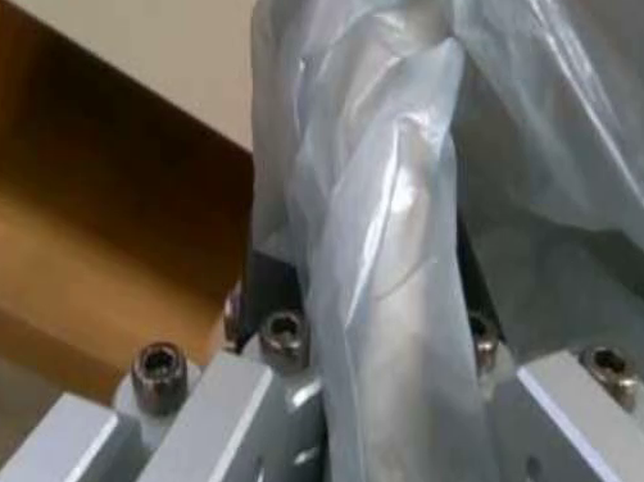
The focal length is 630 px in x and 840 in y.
Q1. Which is at a greater distance from the camera, pixel column 0, row 254 or pixel column 186, row 242? Return JSON.
A1. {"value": "pixel column 186, row 242"}

Q2. How far would I have to move to get from pixel column 89, row 295 to pixel column 25, row 98 in a straight line? (Unit: millimetres) Return JSON.
A2. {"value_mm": 154}

Q3. Would you say pixel column 10, row 180 lies more than 910 millimeters from where the camera is? Return JSON.
A3. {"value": false}

Q4. Report the depth value at pixel column 110, row 218. (Unit: millimetres) Return JSON.
A4. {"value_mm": 553}

Q5. Report the depth value at pixel column 25, row 360. (Unit: millimetres) Return JSON.
A5. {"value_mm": 504}

